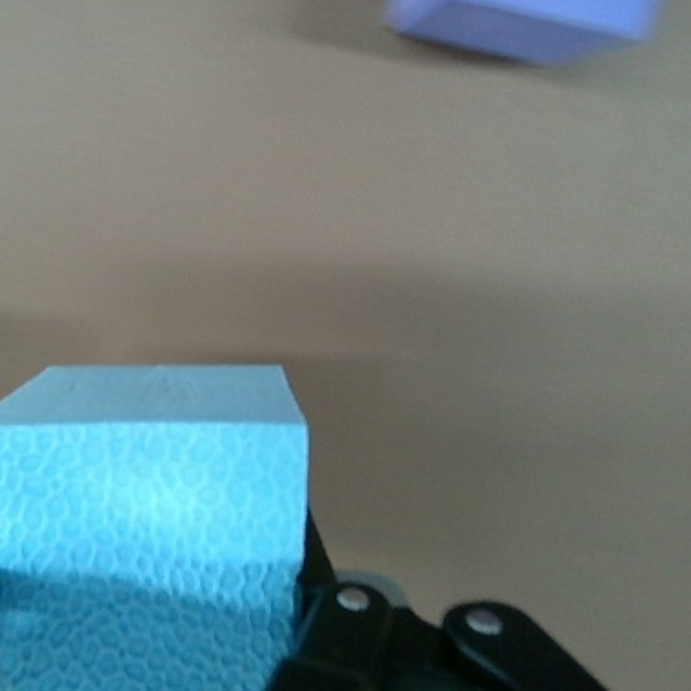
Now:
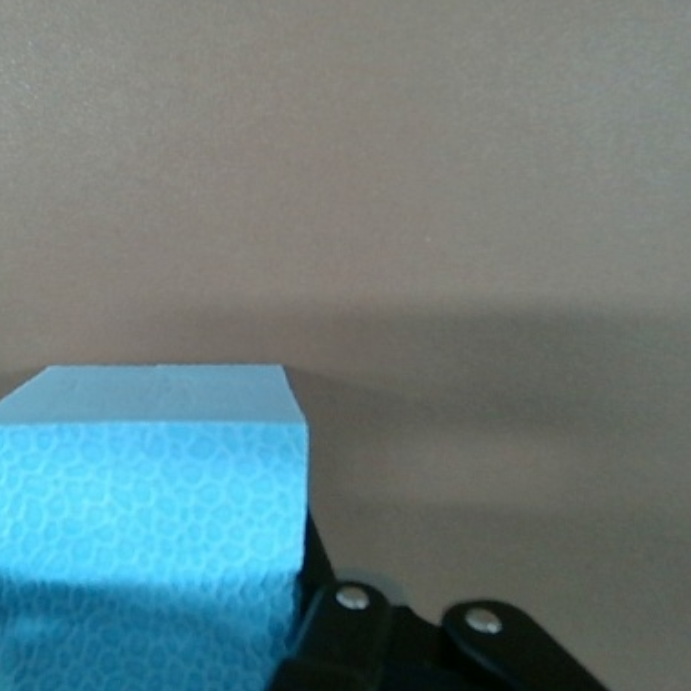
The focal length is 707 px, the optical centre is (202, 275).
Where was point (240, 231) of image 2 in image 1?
[444, 402]
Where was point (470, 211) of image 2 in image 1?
[586, 404]
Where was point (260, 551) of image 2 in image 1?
moved
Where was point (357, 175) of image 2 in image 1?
[522, 376]
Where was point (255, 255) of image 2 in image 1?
[450, 417]
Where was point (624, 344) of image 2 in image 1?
[665, 491]
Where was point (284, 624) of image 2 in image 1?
moved
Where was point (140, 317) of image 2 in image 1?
[372, 448]
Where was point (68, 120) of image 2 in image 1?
[346, 322]
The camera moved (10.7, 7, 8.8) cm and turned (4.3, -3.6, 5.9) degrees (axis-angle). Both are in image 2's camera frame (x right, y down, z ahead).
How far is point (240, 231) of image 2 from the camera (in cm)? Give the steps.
Match in image 1: (444, 402)
Lens distortion: small
Without the rotation = (444, 402) rotated by (-4.3, 3.6, -5.9) degrees = (514, 432)
Disparity in x = 514 - 240 = 274 px
Pixels from centre = 514 - 202 = 312 px
Depth = (focal length * move right - pixels from centre * move ahead) / disparity = (707 * 10.7 - 312 * 8.8) / 274 = (7564.9 - 2745.6) / 274 = 4819.3 / 274 = 17.6 cm
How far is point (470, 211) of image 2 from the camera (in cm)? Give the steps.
Match in image 1: (586, 404)
Lens distortion: small
Without the rotation = (586, 404) rotated by (-4.3, 3.6, -5.9) degrees = (667, 421)
Disparity in y = 421 - 211 = 210 px
Pixels from centre = 421 - 275 = 146 px
Depth = (focal length * move down - pixels from centre * move ahead) / disparity = (707 * 7 - 146 * 8.8) / 210 = (4949 - 1284.8) / 210 = 3664.2 / 210 = 17.4 cm
